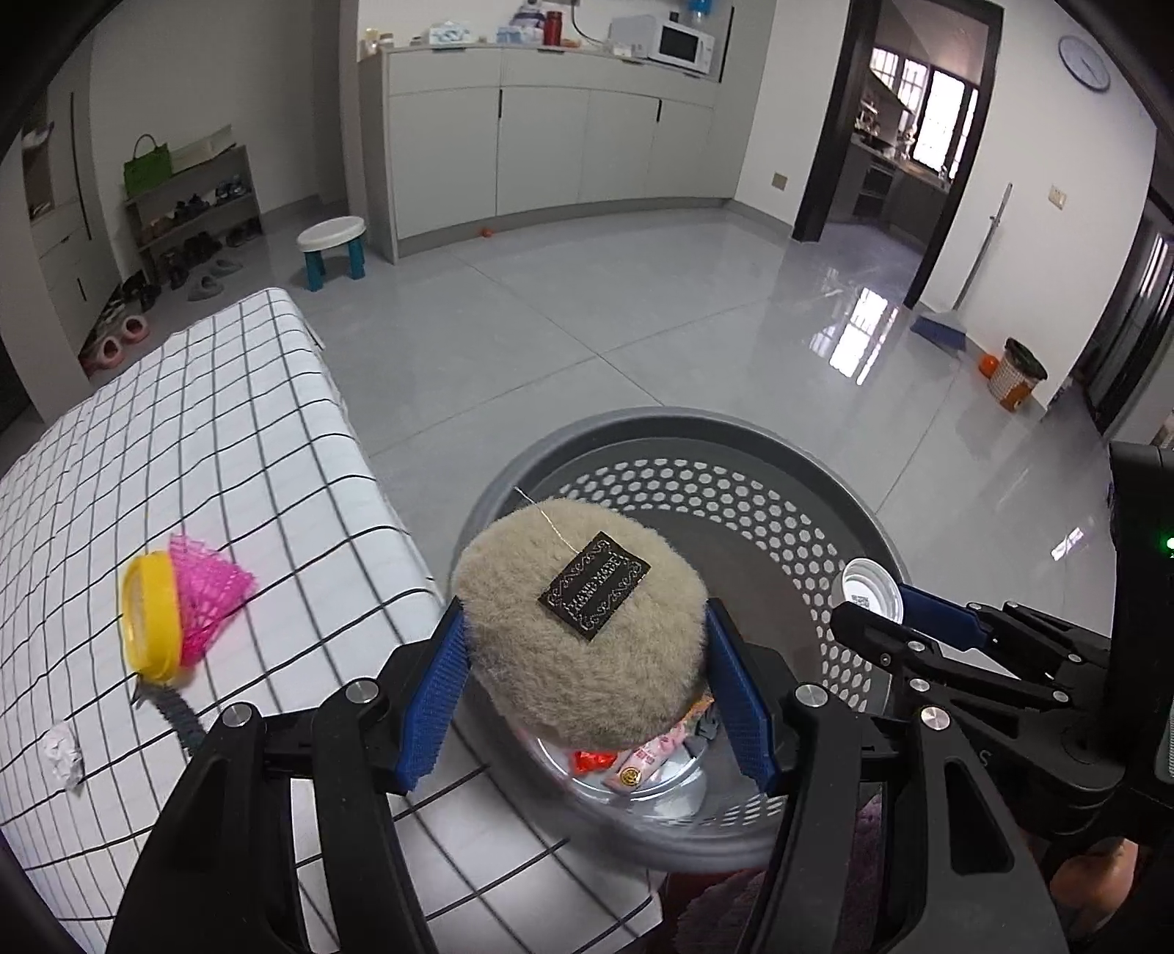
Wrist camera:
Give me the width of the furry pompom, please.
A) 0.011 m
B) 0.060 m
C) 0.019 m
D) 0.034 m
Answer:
B
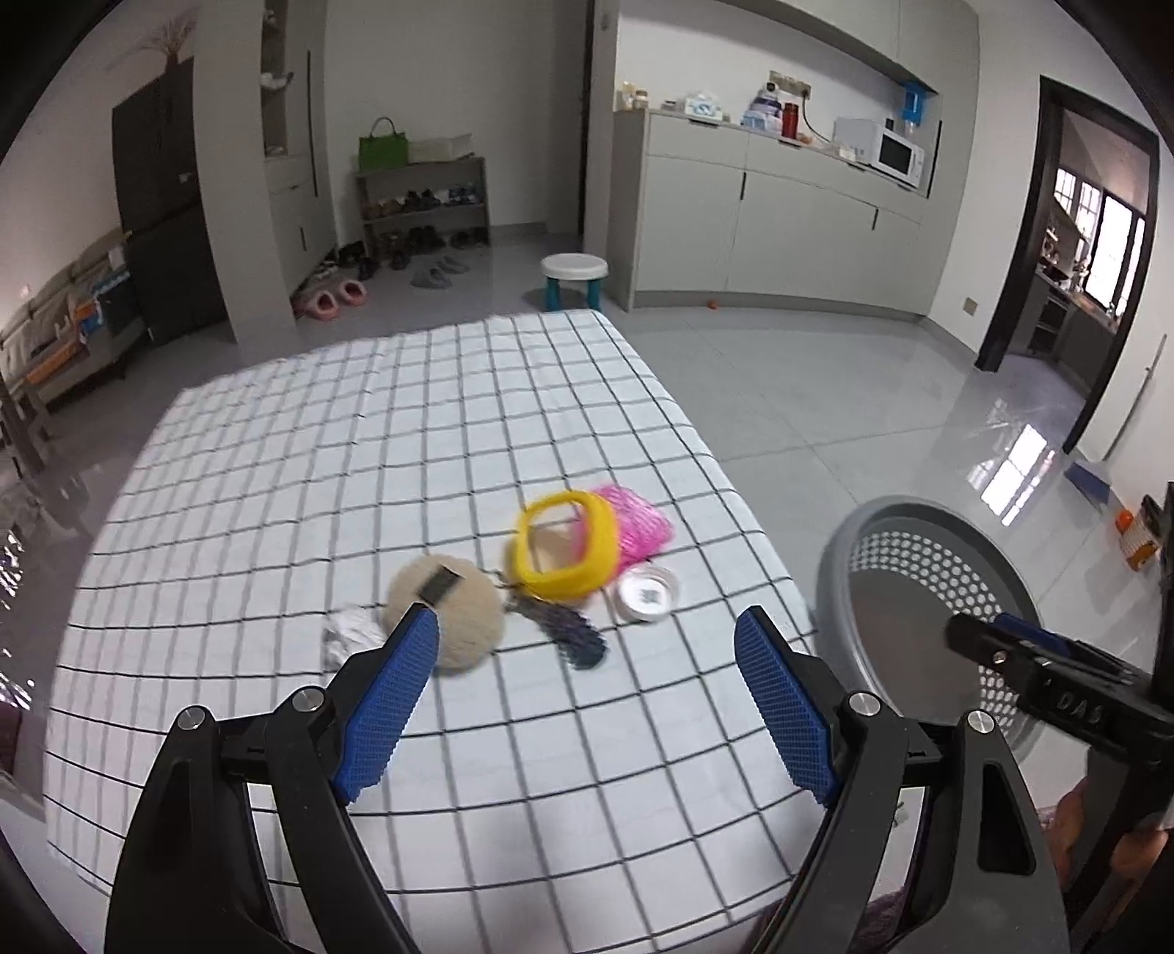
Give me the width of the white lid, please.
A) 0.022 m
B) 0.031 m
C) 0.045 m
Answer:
C
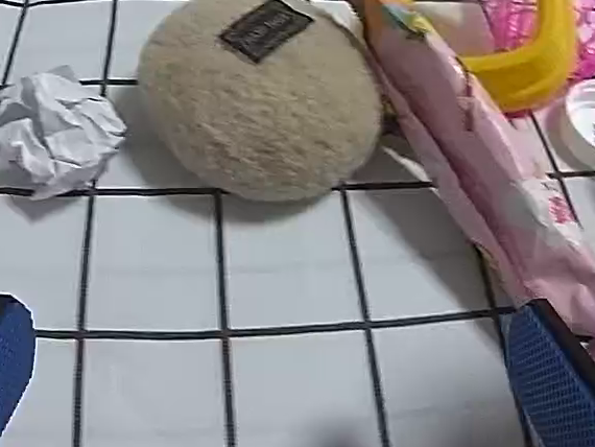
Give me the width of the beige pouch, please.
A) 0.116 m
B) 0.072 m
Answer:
B
